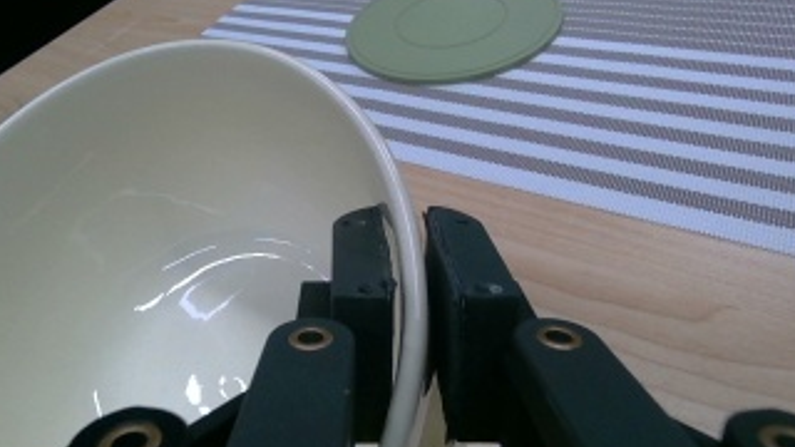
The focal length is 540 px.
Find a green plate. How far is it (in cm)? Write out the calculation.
Pixel: (458, 26)
Edge pixels: (346, 41), (563, 14)
Size in pixels = √((563 - 346)² + (41 - 14)²) = 219 px
Actual size ≈ 15.8 cm
Distance from the camera = focal length × actual size / size in pixels = 540 × 15.8 / 219 = 39.0 cm
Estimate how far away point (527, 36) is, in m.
0.370
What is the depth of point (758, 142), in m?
0.271
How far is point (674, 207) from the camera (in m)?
0.254
